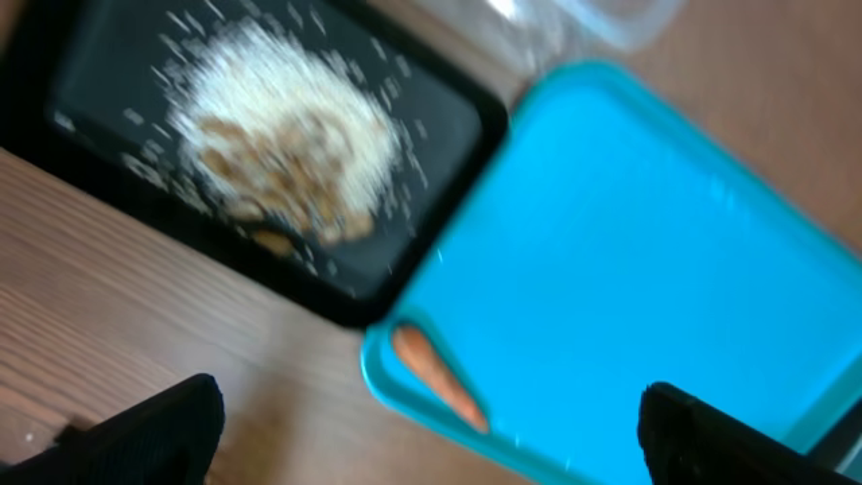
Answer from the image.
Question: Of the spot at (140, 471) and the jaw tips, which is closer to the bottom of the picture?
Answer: The spot at (140, 471) is closer to the bottom edge than the jaw tips.

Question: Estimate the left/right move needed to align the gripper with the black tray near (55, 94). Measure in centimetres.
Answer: About 24.2 centimetres left, I think.

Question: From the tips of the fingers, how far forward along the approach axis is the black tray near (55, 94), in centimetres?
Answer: 22.1 centimetres along the approach axis.

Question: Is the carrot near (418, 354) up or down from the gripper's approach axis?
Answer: Move the gripper down.

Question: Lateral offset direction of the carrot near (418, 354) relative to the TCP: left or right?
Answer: The carrot near (418, 354)? left.

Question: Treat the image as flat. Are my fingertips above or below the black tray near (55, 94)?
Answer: In the image, the fingertips are below the black tray near (55, 94).

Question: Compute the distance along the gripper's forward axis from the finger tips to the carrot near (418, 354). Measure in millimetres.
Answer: About 199 millimetres along the axis.

